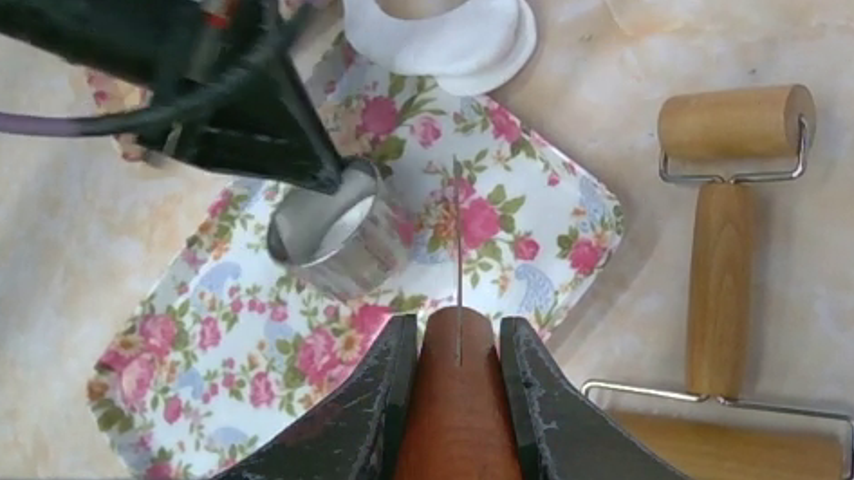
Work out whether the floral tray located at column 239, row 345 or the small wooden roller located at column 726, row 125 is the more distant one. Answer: floral tray
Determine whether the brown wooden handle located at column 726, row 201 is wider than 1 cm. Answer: Yep.
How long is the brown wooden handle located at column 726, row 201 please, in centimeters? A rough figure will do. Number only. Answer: 9
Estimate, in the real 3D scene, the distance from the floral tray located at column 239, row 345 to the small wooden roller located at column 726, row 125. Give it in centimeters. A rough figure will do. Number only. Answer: 30
